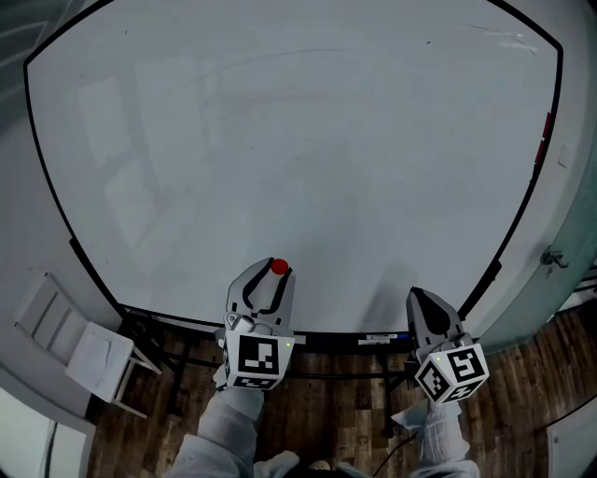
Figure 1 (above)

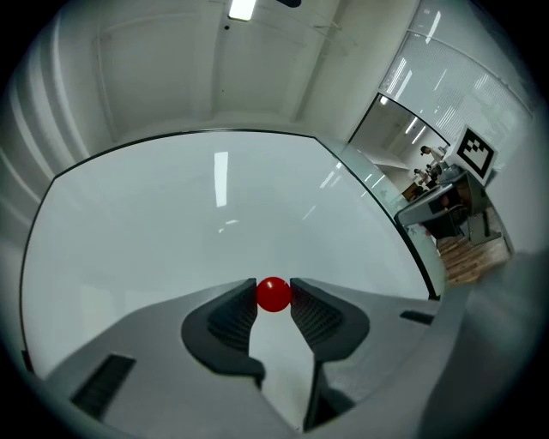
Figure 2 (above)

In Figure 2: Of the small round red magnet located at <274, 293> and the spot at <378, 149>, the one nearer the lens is the small round red magnet located at <274, 293>.
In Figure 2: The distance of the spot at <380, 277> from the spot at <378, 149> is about 3.103 m.
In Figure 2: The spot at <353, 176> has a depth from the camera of 0.477 m.
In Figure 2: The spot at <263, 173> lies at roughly 0.314 m from the camera.
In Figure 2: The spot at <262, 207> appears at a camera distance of 0.254 m.
